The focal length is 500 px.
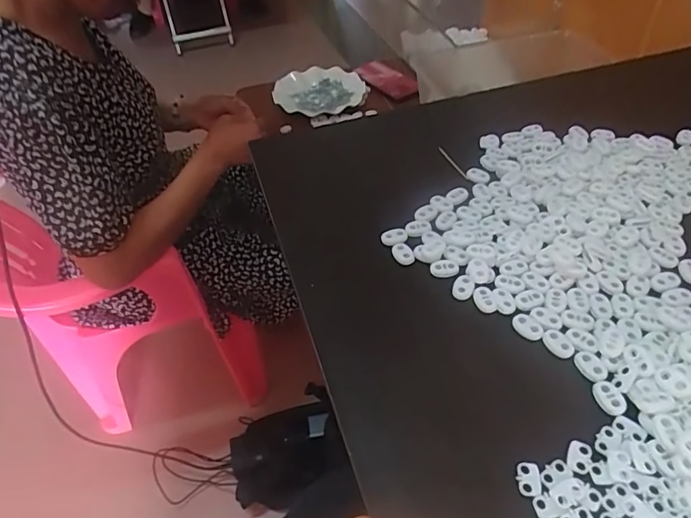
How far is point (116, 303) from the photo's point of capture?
2.946ft

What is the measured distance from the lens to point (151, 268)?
2.519 ft

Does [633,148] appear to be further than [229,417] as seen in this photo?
No

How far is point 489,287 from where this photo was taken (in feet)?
1.245

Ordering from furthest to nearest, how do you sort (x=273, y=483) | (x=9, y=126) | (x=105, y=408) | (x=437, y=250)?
(x=105, y=408) → (x=273, y=483) → (x=9, y=126) → (x=437, y=250)

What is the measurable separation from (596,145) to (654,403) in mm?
285

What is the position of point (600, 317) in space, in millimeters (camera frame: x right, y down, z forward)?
(182, 42, 355)

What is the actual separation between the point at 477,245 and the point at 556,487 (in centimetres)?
18.6

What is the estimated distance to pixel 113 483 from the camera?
113.6cm

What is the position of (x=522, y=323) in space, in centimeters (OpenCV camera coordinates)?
(12.7, 4.7, 35.8)

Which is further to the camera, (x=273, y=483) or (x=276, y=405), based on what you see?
(x=276, y=405)

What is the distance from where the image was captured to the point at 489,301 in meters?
0.370

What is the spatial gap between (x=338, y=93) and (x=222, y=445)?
2.703 feet

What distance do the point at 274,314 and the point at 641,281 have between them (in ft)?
2.441

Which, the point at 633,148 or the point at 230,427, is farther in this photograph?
the point at 230,427

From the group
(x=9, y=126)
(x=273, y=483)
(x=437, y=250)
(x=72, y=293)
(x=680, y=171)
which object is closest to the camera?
(x=437, y=250)

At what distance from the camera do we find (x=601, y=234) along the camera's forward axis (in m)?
0.405

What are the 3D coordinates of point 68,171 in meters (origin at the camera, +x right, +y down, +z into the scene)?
(-0.355, -0.112, 0.638)

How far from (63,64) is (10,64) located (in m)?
0.071

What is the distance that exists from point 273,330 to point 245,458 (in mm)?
266

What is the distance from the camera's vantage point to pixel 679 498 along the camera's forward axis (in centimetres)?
27.2

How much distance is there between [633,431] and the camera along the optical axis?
30.1cm

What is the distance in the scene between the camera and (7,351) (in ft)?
6.269
